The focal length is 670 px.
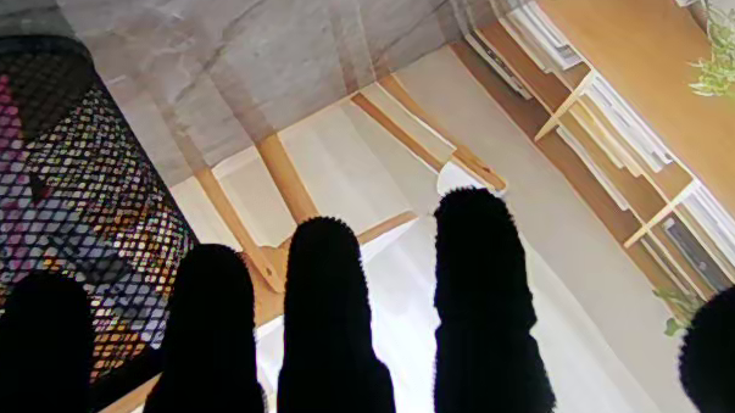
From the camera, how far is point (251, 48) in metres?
0.298

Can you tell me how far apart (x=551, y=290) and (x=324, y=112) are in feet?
0.726

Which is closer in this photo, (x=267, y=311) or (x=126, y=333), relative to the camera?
(x=126, y=333)

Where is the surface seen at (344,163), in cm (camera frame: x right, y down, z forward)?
(-1.8, -3.3, 51.3)

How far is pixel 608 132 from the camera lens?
57.8 centimetres

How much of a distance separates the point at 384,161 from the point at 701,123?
31.0 centimetres

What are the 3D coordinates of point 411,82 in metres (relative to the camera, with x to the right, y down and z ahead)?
(0.036, -0.104, 0.556)

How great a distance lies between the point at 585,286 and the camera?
511 mm

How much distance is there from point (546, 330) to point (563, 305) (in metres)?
0.026

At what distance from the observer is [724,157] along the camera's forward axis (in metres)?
0.602

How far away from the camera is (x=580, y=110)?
58.0 centimetres

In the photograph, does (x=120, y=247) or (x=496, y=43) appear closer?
(x=120, y=247)

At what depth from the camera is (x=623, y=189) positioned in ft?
1.821

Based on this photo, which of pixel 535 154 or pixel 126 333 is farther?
pixel 535 154

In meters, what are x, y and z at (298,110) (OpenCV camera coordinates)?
(-0.051, -0.070, 0.480)

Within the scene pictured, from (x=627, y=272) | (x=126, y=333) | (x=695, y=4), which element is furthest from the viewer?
(x=695, y=4)

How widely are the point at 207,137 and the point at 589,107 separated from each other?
1.136 ft

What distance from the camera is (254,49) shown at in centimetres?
30.1

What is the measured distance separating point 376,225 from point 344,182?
42 mm

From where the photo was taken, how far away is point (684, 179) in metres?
0.576

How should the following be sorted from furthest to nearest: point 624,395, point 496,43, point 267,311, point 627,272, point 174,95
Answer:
point 496,43 > point 627,272 > point 624,395 > point 267,311 > point 174,95

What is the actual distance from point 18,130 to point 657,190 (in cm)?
51.2

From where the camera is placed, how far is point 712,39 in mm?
673
